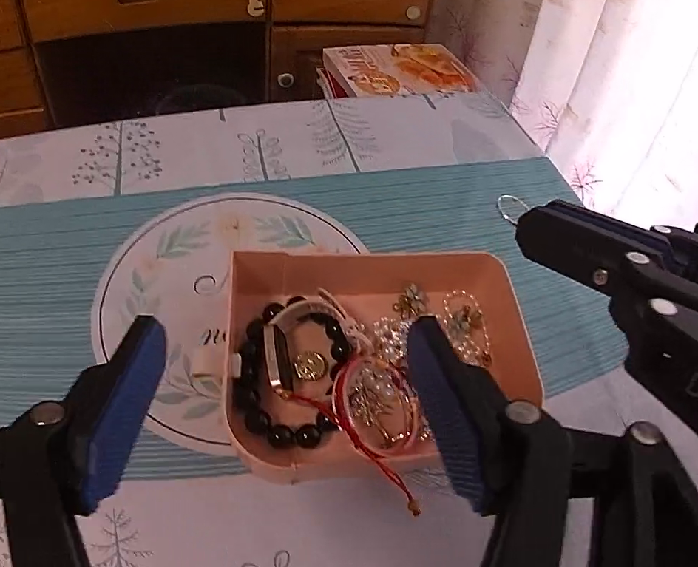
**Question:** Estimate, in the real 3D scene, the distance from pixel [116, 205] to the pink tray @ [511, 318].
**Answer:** 0.344 m

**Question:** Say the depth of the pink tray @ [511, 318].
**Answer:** 0.310 m

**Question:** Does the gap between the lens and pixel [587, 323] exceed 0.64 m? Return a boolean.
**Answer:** False

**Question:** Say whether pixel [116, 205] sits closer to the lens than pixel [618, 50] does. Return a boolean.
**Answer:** True

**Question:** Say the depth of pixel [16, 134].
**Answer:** 0.894 m

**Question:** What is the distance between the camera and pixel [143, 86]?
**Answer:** 0.906 m

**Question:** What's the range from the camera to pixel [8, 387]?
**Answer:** 0.260 m

